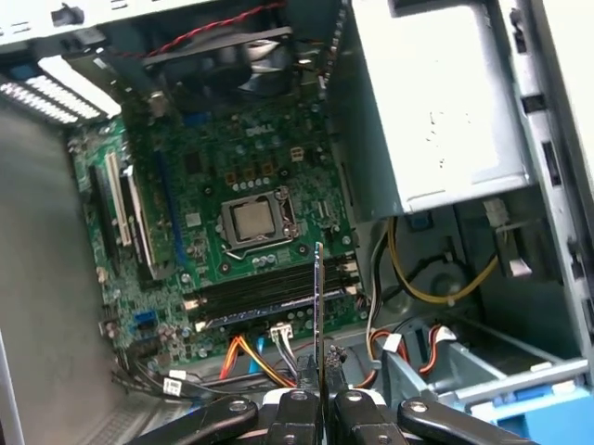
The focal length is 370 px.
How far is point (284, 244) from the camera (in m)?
0.351
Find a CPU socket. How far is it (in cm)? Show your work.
Pixel: (254, 222)
Endpoints: (222, 229), (292, 212)
Size in pixels = √((292 − 222)² + (229 − 212)²) = 72 px
Physical size ≈ 6.8 cm
Depth = focal length × physical size / size in pixels = 370 × 6.8 / 72 = 34.9 cm
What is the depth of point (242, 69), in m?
0.252
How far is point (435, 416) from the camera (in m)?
0.094
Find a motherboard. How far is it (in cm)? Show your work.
Pixel: (209, 208)
Endpoints: (90, 239), (343, 195)
Size in pixels = √((343 − 90)² + (239 − 195)²) = 257 px
Physical size ≈ 24.4 cm
Depth = focal length × physical size / size in pixels = 370 × 24.4 / 257 = 35.1 cm
